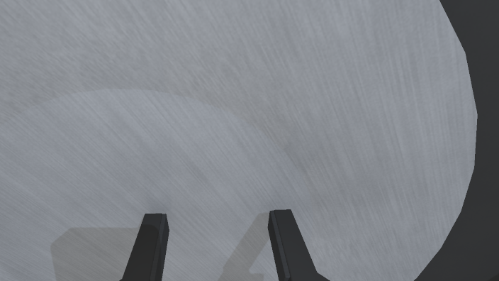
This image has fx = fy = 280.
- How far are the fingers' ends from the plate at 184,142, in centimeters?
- Around 3.8 cm to the plate at 184,142.
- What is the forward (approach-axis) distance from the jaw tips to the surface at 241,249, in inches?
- Something like 0.2 in.
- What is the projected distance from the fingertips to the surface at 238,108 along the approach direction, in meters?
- 0.005 m.
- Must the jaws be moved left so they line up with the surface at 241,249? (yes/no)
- no
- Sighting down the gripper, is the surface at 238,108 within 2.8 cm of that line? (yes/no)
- no
